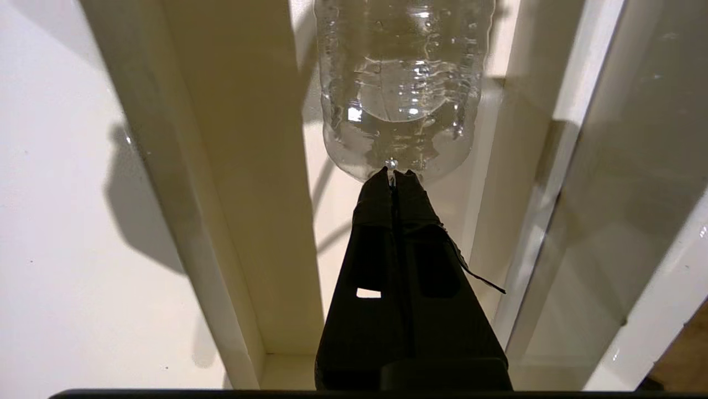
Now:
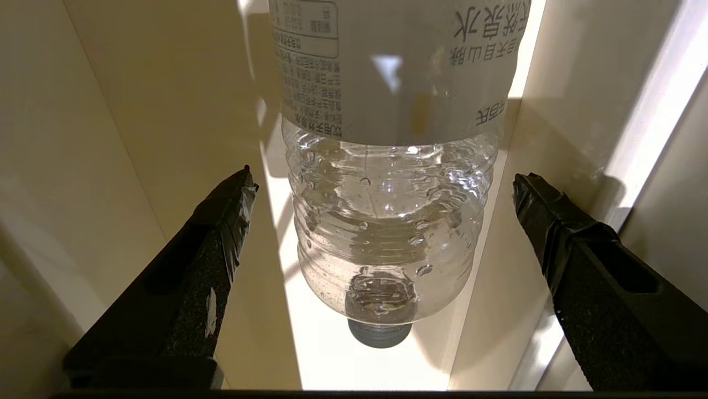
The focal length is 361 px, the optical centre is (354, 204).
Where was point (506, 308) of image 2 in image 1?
[507, 201]
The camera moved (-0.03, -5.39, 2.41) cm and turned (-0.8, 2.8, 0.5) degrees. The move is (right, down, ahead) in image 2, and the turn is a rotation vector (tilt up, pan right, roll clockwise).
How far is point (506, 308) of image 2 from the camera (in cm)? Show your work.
In image 1: (507, 201)
Lens distortion: small
Without the rotation = (507, 201) rotated by (0.8, -2.8, -0.5) degrees = (487, 195)
Disparity in y = 195 - 308 = -113 px
Pixels from centre = 195 - 204 = -9 px
Depth = (focal length * move down - pixels from centre * move ahead) / disparity = (361 * (-5.39) - (-9) * 2.41) / (-113) = (-1945.79 - (-21.69)) / (-113) = -1924.1 / (-113) = 17.0 cm
